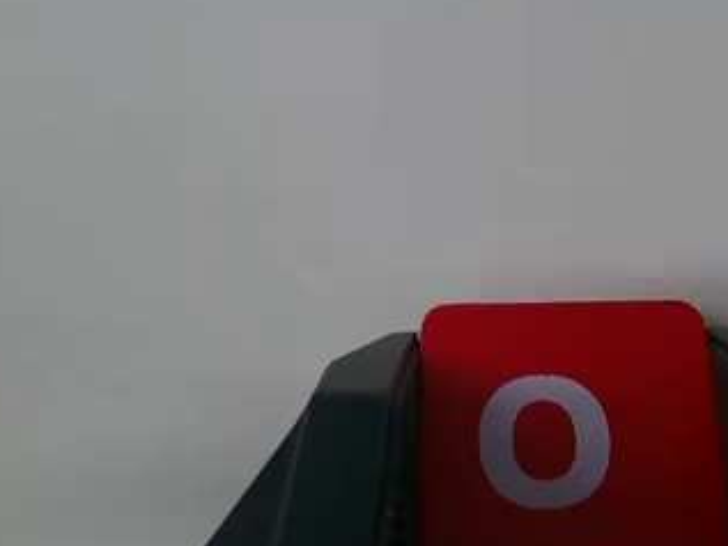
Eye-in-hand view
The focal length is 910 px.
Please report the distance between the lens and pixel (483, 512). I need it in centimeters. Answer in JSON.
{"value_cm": 8.9}
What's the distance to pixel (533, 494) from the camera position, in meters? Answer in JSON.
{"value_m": 0.088}
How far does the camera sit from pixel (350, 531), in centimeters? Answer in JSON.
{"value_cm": 6.4}
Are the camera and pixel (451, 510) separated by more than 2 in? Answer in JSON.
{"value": true}
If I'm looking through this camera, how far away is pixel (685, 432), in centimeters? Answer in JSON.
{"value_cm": 8.8}
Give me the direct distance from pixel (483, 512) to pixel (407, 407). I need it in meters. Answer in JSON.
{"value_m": 0.016}
